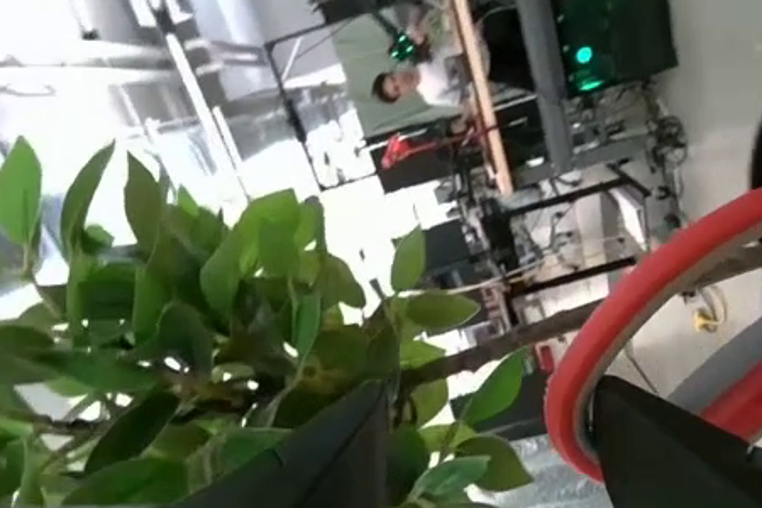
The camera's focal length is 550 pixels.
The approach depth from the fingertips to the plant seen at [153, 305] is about 2.3 inches.
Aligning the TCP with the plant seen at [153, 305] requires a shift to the left.
